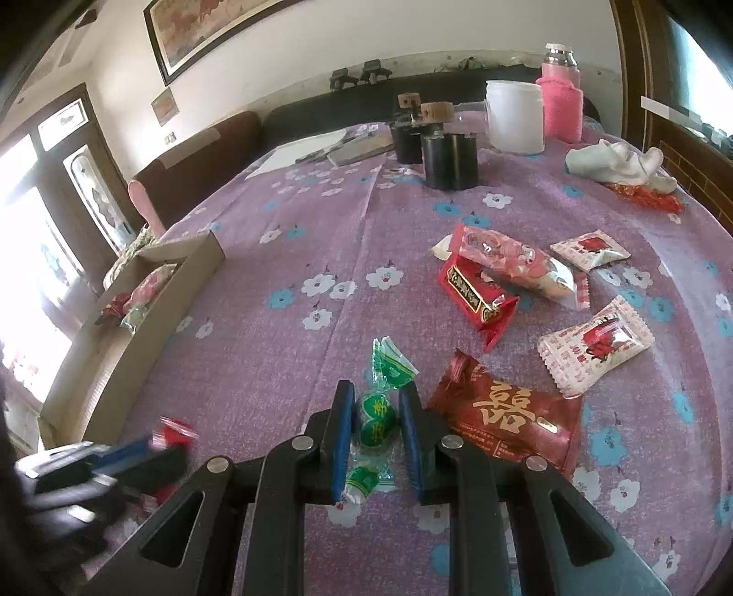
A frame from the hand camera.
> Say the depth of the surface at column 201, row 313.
Roughly 0.220 m.
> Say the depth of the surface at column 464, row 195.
Roughly 0.241 m.
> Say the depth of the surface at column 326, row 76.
Roughly 1.195 m.
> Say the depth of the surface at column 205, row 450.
Roughly 0.132 m.
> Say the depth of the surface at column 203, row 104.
Roughly 1.379 m.
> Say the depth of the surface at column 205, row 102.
Roughly 1.363 m.
